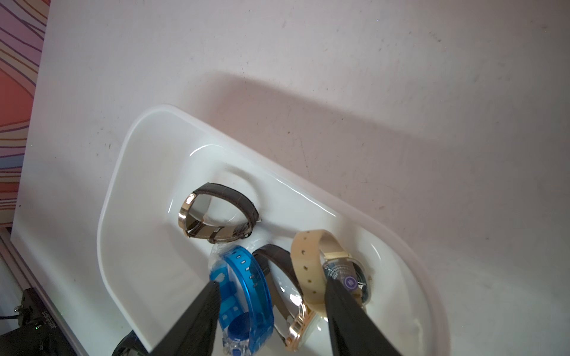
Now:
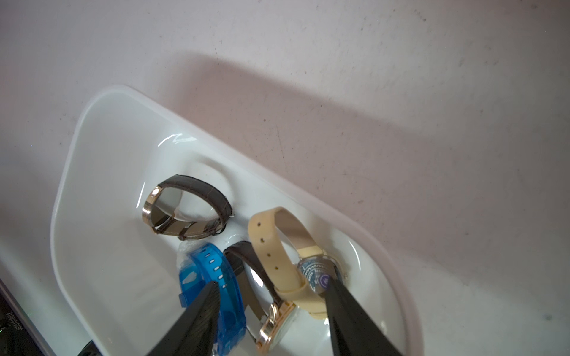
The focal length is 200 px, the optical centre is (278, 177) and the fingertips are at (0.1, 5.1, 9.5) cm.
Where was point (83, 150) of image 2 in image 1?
[127, 161]
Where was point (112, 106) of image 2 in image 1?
[157, 122]
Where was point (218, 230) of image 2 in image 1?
[246, 233]
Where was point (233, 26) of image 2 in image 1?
[258, 48]
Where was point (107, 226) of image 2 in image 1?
[143, 230]
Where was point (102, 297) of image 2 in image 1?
[141, 294]
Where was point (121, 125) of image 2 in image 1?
[160, 138]
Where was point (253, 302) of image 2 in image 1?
[278, 302]
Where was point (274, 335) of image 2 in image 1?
[302, 332]
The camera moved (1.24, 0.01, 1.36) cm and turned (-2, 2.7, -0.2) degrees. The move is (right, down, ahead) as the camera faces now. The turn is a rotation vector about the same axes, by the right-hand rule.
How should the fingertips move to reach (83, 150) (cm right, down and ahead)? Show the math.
Match in image 1: (127, 161)
Lens distortion: small
With the camera's turn undone = (127, 161) rotated by (2, -2.7, 0.2) degrees = (111, 153)
Shift in x = 111 - 83 = 28 px
Pixels from centre = 111 - 278 = -167 px
Depth = (focal length · move right - pixels from centre · move ahead) / shift = (200 · 1.24 - (-167) · 1.36) / 28 = (248 - (-227.12)) / 28 = 475.12 / 28 = 17.0 cm
Right of the camera = (x - centre x) · depth / focal length = (83 - 278) · 17.0 / 200 = -16.6 cm
Down from the camera = (y - centre y) · depth / focal length = (150 - 177) · 17.0 / 200 = -2.3 cm
Offset = (right, down, depth) - fingertips = (-16.6, -2.3, 17.0) - (0.1, 5.1, 9.5) = (-16.7, -7.4, 7.5) cm
Between the fingers? no
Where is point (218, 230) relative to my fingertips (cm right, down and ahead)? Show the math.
Match in image 1: (246, 233)
Lens distortion: small
With the camera's turn undone = (246, 233) rotated by (2, -2.7, 0.2) degrees = (236, 226)
Shift in x = 236 - 218 = 18 px
Pixels from centre = 236 - 278 = -42 px
Depth = (focal length · move right - pixels from centre · move ahead) / shift = (200 · 1.24 - (-42) · 1.36) / 18 = (248 - (-57.12)) / 18 = 305.12 / 18 = 17.0 cm
Right of the camera ≈ -5.0 cm
Down from the camera ≈ 4.1 cm
Offset = (right, down, depth) - fingertips = (-5.0, 4.1, 17.0) - (0.1, 5.1, 9.5) = (-5.1, -1.0, 7.5) cm
Between the fingers? no
